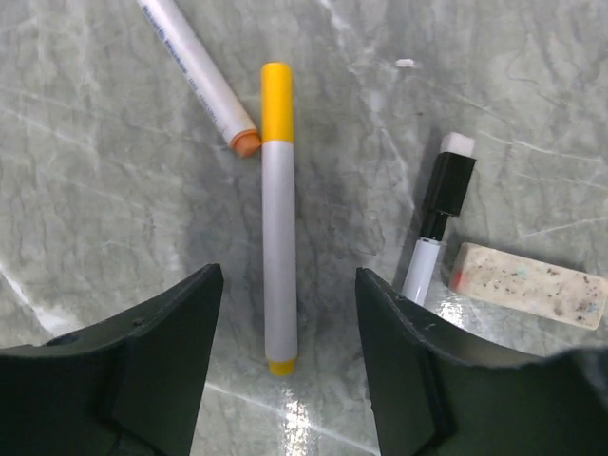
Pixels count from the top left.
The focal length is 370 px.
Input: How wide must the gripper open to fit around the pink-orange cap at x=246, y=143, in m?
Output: 0.011
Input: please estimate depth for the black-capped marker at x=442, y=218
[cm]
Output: 14.2
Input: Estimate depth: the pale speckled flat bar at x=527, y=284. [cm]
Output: 13.9
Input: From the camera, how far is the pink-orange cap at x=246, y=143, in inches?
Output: 5.8
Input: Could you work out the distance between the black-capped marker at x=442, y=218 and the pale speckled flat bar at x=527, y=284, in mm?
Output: 40
